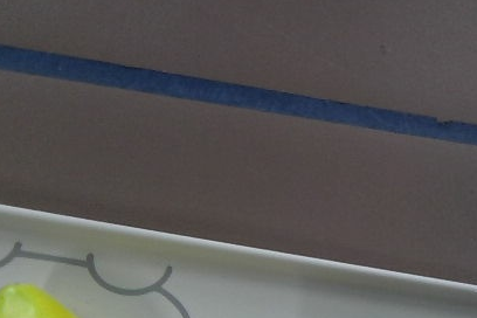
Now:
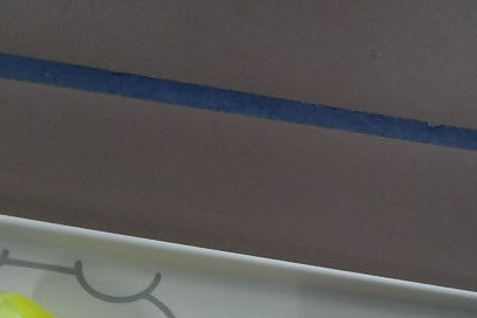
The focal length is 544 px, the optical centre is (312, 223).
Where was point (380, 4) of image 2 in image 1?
[389, 0]
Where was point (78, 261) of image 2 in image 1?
[90, 253]
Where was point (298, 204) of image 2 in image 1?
[308, 198]
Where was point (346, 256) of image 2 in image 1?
[355, 251]
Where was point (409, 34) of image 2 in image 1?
[418, 30]
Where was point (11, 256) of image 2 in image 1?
[23, 248]
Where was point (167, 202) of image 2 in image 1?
[178, 196]
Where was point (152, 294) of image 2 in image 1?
[163, 286]
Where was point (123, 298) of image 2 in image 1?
[134, 291]
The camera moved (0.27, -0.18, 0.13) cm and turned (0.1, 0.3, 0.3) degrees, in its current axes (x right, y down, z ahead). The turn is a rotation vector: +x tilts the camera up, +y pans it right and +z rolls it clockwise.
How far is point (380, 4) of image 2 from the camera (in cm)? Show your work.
In image 1: (389, 0)
Lens distortion: small
With the camera's turn undone = (389, 0) rotated by (-0.1, -0.3, -0.3) degrees = (385, 1)
Disparity in x = 385 - 380 = 5 px, too small to triangulate
Estimated depth ≈ 24.8 cm
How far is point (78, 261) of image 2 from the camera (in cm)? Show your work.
In image 1: (90, 253)
Lens distortion: small
With the camera's turn undone = (90, 253) rotated by (-0.1, -0.3, -0.3) degrees = (87, 255)
Disparity in x = 87 - 78 = 9 px, too small to triangulate
Estimated depth ≈ 20.5 cm
